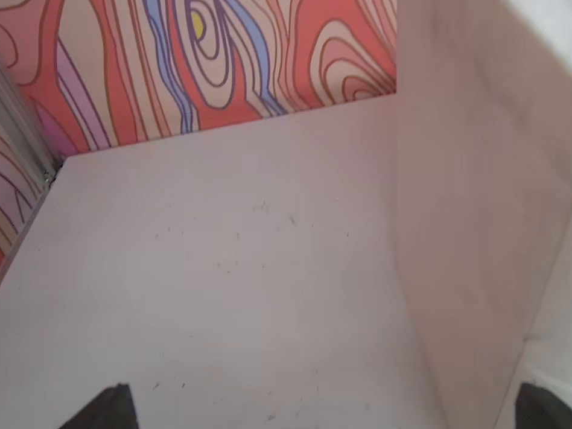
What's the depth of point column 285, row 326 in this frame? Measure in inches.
About 13.9 in.
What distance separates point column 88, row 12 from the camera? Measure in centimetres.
About 52.0 cm.
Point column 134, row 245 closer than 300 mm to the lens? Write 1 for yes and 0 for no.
0
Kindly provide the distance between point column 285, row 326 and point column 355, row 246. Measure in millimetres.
About 100 mm.
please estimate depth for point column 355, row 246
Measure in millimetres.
About 396 mm.
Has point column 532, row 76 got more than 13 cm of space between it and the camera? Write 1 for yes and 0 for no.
0
